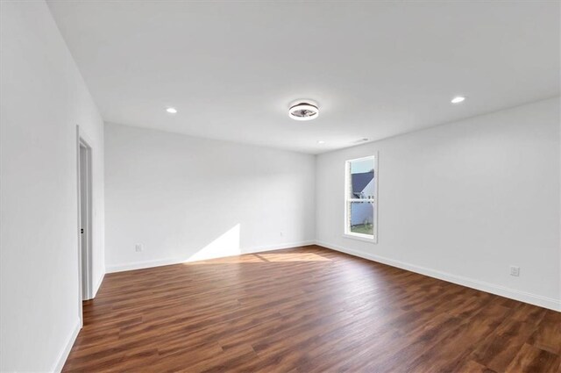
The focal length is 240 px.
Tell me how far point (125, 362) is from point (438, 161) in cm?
458

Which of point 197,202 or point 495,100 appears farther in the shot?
point 197,202

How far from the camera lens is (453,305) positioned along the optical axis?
2789 mm

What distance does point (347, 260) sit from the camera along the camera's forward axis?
4.77m

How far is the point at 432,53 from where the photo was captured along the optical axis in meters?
1.92

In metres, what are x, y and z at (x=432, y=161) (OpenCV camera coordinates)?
(2.50, -0.40, 3.87)

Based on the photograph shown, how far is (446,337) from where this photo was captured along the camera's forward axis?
7.06 feet

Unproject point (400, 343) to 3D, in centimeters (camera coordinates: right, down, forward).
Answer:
(105, 137, 206)

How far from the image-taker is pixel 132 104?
9.93 ft

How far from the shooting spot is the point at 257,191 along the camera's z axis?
5441 mm

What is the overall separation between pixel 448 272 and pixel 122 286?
15.7 feet

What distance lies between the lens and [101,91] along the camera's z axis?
267 cm

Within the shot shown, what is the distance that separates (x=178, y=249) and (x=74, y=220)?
2472mm

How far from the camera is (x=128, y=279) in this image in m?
3.55

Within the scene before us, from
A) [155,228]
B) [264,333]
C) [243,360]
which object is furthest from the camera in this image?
[155,228]

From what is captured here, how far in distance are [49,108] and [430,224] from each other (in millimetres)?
4748

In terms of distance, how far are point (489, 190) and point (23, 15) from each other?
475 centimetres

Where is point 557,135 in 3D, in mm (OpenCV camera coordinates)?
(3193, -587, 2725)

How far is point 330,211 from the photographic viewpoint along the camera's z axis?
19.3 feet

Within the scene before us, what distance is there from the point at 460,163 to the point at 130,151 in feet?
17.4

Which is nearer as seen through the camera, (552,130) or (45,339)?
(45,339)

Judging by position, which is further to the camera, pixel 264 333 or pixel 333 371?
pixel 264 333

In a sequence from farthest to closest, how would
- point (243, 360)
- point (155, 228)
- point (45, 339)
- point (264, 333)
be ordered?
point (155, 228), point (264, 333), point (243, 360), point (45, 339)
